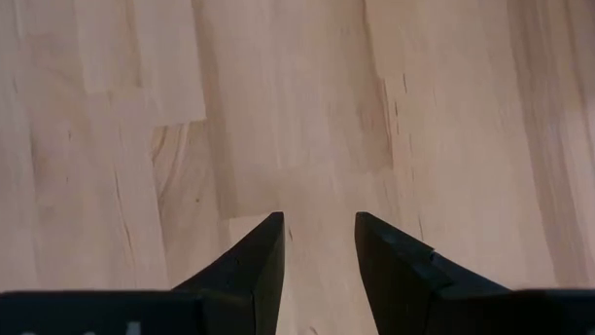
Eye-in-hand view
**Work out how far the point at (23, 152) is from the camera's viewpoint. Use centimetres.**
24.1 cm.

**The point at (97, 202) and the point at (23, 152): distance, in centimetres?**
7.1 cm.

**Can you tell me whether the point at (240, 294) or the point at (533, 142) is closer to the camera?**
The point at (240, 294).

